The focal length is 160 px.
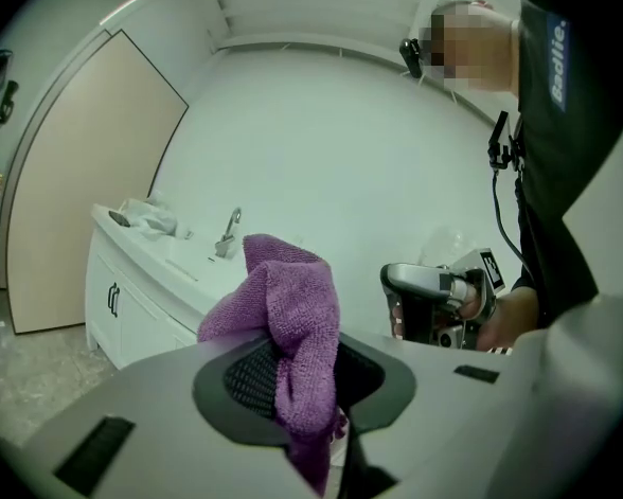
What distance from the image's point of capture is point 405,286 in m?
0.146

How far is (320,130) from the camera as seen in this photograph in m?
0.876

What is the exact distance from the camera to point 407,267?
0.156 metres

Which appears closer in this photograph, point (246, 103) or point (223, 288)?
point (223, 288)

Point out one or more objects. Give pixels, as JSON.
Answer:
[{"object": "cloth", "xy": [292, 321]}, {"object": "cabinet", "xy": [132, 300]}]

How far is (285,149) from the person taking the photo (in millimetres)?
873

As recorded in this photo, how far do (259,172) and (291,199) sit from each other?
0.279 metres

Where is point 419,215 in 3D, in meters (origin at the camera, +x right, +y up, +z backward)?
(0.624, 0.193, -0.828)

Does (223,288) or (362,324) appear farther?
(362,324)

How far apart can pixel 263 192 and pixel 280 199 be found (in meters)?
0.114

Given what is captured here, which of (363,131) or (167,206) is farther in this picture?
(363,131)

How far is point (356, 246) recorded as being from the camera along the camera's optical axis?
0.821 metres

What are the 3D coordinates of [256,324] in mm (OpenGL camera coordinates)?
(-29, -40, -78)

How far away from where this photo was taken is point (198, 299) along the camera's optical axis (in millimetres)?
290

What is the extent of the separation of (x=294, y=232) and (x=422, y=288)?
73.4 cm

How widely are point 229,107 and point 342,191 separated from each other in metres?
1.143

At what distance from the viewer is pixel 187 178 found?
88.1 centimetres

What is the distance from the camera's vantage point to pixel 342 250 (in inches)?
32.32
